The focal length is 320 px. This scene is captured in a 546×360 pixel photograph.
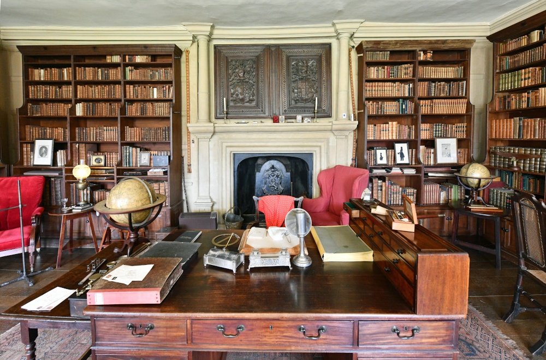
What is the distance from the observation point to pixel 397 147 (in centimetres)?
483

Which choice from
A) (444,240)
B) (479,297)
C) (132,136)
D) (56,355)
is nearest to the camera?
(444,240)

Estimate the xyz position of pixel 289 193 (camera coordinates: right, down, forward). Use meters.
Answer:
(0.28, 0.24, 5.53)

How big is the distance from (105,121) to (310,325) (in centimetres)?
495

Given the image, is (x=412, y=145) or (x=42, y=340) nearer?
(x=42, y=340)

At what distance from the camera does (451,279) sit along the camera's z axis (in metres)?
1.21

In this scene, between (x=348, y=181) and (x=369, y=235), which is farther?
(x=348, y=181)

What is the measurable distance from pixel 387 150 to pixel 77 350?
4.41 m

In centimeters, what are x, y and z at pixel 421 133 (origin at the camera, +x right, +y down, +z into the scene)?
(222, -70, 477)

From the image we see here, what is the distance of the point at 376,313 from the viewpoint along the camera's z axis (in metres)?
1.24

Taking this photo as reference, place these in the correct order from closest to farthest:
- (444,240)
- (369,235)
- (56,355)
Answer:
(444,240) → (369,235) → (56,355)

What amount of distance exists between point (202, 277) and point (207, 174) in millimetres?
3566

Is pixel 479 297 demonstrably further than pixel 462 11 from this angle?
No

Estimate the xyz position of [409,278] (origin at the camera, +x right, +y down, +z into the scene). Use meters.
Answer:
(0.55, 0.40, 1.29)

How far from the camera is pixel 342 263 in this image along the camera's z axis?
1709mm

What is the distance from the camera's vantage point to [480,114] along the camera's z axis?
500cm

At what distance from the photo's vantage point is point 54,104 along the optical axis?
485 cm

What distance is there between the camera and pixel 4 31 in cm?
482

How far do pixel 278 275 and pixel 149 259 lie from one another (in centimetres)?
64

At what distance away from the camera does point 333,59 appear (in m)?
4.85

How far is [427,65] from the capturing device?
4.80 m

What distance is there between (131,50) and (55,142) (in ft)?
6.13

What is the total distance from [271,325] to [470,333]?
2096 millimetres
